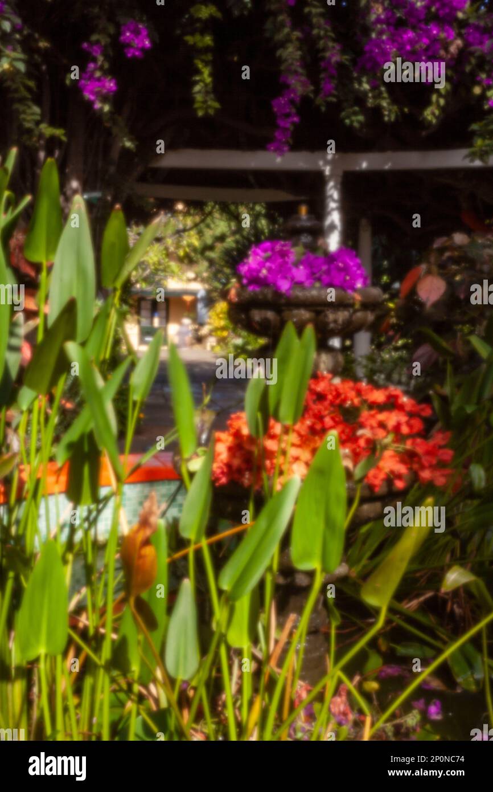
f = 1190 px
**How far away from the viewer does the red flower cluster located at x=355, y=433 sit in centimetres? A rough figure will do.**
461

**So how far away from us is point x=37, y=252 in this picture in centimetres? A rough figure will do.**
363

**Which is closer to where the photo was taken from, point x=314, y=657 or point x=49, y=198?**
point x=49, y=198

